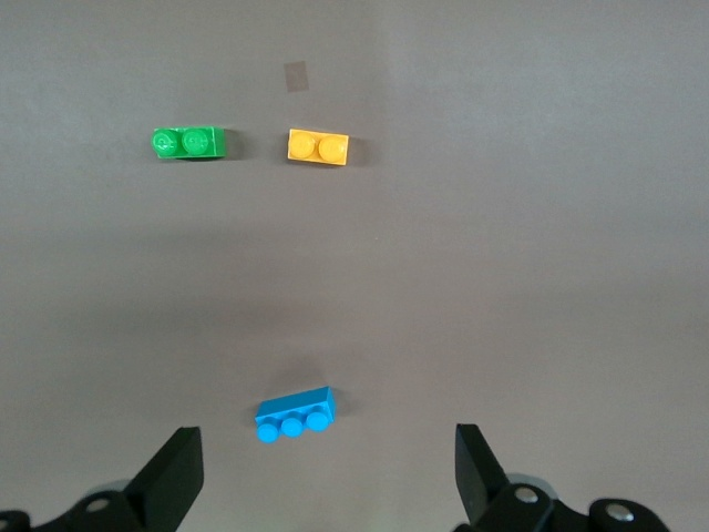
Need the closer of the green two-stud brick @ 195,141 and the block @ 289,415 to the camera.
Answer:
the green two-stud brick
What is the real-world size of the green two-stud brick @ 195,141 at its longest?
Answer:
7.2 cm
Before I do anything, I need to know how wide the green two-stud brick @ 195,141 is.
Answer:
3.1 cm
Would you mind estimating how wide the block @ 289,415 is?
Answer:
5.2 cm
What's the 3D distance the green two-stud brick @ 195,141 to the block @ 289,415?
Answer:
34.0 cm
